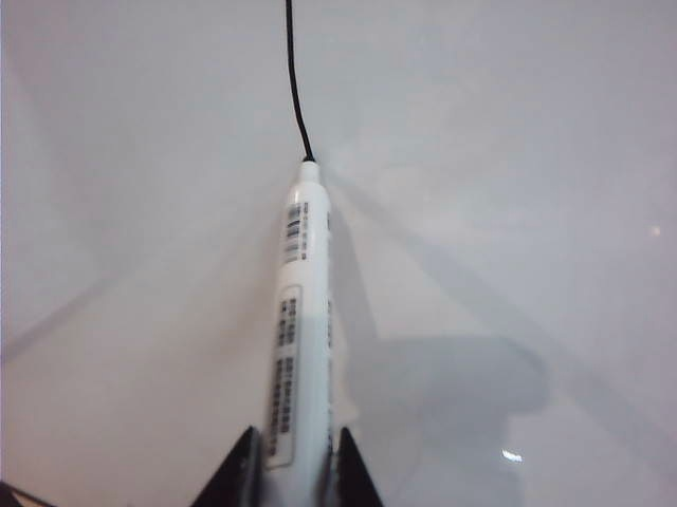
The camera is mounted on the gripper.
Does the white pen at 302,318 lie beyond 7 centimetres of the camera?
Yes

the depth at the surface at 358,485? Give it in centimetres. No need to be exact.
~8 centimetres

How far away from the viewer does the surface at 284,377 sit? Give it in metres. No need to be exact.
~0.10 metres

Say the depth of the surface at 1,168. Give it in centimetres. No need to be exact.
~23 centimetres

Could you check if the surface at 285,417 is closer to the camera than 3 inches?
No

